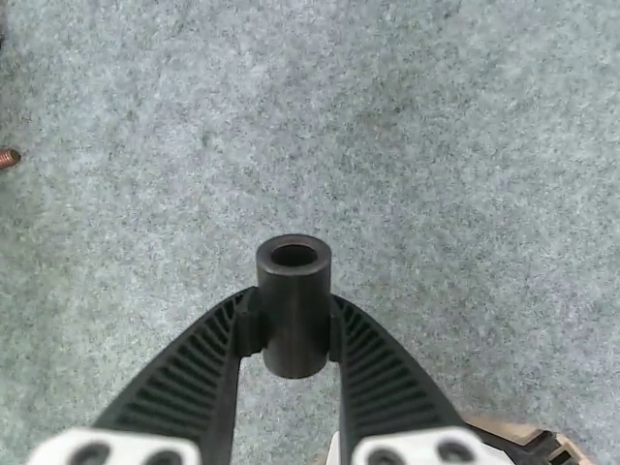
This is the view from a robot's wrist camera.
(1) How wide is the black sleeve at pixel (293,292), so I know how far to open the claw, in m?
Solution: Measured across, the black sleeve at pixel (293,292) comes to 0.019m.
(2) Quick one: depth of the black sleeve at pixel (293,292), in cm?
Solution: From the lens, the black sleeve at pixel (293,292) is about 11.4cm away.
